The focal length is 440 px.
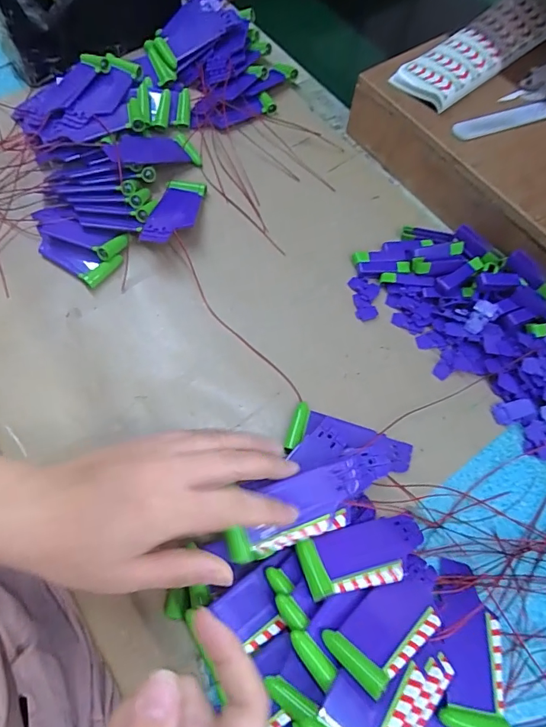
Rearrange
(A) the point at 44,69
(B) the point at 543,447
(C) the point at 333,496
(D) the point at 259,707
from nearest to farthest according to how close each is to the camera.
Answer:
1. (D) the point at 259,707
2. (C) the point at 333,496
3. (B) the point at 543,447
4. (A) the point at 44,69

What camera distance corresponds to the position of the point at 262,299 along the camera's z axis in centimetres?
36.8

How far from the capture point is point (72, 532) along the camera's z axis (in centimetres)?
21.6

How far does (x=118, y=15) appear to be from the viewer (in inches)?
17.27

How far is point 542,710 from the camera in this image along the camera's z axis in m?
0.265

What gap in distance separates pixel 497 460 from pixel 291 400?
0.157 m

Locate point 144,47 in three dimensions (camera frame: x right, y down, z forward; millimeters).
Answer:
(-136, -334, 456)

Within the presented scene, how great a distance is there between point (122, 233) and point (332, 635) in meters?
0.333

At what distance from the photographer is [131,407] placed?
0.326 meters

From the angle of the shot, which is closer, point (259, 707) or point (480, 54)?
point (259, 707)

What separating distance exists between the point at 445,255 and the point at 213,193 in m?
0.214

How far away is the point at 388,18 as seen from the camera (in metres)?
0.652

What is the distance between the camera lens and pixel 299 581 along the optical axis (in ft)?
0.857

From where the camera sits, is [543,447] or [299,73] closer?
[543,447]

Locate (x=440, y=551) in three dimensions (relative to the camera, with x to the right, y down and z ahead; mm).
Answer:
(113, 127, 294)

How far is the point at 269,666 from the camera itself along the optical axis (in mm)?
248

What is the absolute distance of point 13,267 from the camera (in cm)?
36.7

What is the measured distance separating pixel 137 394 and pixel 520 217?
12.88 inches

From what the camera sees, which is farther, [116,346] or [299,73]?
[299,73]

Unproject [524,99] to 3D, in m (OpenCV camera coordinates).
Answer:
(0.222, -0.233, 0.384)

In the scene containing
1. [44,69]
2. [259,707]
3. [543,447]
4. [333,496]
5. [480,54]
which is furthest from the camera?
[44,69]

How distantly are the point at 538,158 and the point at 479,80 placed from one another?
8.9 centimetres

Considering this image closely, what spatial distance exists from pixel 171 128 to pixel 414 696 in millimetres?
485
